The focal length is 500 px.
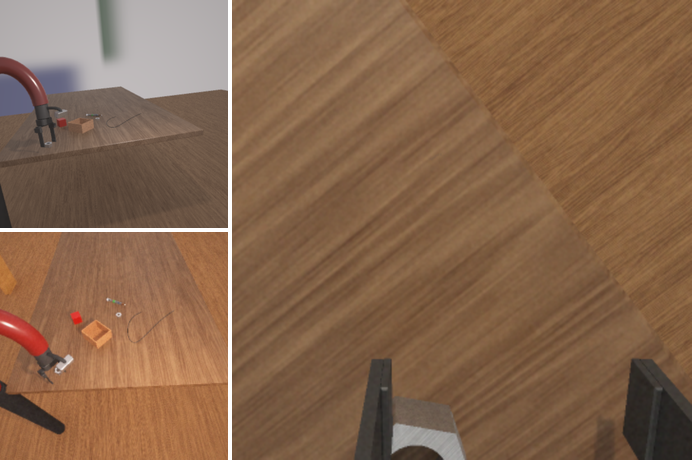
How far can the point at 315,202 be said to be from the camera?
15.2 centimetres

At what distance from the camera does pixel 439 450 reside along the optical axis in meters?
0.154

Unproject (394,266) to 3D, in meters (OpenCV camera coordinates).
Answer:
(-0.021, 0.012, 0.159)

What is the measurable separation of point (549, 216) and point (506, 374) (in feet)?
0.179

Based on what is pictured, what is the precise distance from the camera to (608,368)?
0.176 m

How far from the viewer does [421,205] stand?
0.157 m

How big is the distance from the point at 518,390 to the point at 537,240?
0.169 feet

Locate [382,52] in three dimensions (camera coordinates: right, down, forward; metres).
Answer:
(-0.024, -0.052, 0.147)

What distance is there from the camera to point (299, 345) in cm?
15.9

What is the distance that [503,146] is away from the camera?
15.7 centimetres

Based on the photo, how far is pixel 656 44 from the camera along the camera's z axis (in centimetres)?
103.5

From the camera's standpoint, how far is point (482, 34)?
98.3 centimetres

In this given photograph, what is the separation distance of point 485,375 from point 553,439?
3.4 cm

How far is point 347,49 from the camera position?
14.6 centimetres

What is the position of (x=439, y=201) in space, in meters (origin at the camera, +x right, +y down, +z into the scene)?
(-0.007, -0.009, 0.158)
